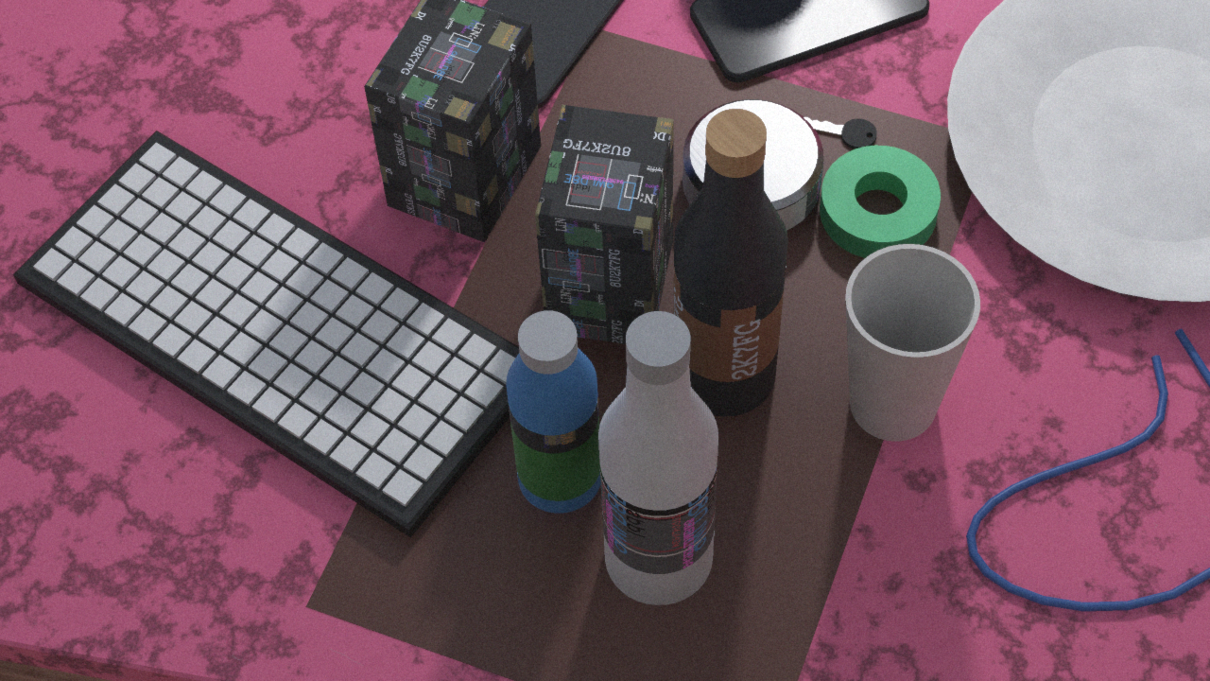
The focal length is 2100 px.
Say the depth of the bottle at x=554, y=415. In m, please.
1.090m
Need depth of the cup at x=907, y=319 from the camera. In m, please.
1.185m
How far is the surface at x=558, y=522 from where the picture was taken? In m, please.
1.180m
